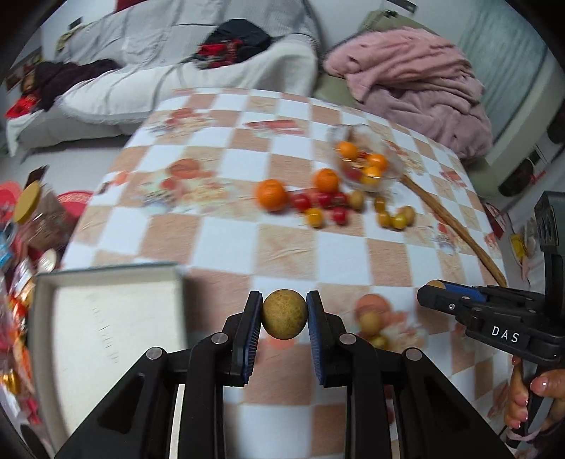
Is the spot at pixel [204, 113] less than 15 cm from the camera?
no
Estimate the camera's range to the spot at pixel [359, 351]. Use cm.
Depth: 6.8 cm.
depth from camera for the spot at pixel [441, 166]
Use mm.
Approximately 404 mm.
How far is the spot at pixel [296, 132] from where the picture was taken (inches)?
Depth: 13.7 in.
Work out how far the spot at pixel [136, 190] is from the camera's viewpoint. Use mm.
Looks like 239 mm.
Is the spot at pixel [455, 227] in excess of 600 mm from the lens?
no
